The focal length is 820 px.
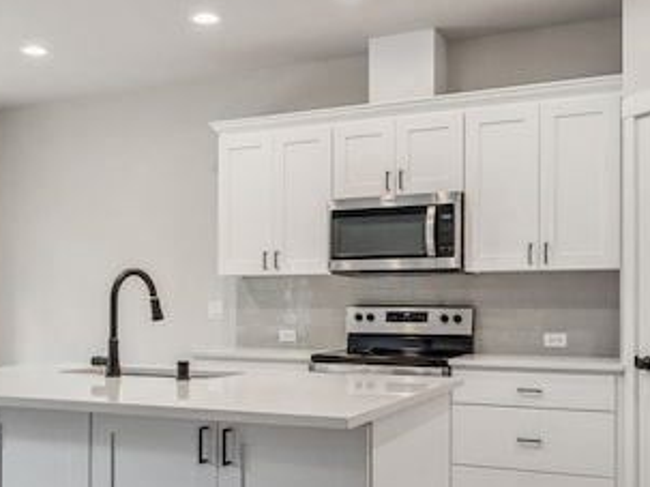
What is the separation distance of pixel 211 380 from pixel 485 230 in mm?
2117

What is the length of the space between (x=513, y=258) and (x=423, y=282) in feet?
2.28

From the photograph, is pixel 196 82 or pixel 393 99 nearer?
pixel 393 99

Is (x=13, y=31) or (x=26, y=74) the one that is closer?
(x=13, y=31)

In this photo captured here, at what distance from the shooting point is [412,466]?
2.40m

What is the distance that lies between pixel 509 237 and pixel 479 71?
42.9 inches

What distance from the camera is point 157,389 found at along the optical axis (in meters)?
2.42

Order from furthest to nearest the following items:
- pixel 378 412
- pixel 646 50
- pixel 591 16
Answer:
pixel 591 16, pixel 646 50, pixel 378 412

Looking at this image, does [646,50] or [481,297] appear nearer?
[646,50]

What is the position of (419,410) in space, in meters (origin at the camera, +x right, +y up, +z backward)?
(0.28, -0.51, -2.48)

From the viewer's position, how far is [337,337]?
5043 mm

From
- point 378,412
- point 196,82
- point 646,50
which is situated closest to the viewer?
point 378,412

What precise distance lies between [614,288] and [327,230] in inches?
60.8

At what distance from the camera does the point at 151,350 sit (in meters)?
5.60

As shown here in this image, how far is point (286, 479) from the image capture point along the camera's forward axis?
2130 millimetres

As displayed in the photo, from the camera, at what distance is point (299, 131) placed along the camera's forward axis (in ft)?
15.8

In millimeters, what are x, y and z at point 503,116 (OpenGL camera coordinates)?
(888, 632, -4327)

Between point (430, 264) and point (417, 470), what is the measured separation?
2.02m

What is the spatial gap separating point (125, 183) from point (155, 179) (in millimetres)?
255

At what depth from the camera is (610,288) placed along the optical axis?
4428 mm

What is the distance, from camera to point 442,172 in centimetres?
446

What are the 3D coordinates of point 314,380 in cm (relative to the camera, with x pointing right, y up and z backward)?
(-4, -46, -274)

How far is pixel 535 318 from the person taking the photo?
15.0 ft
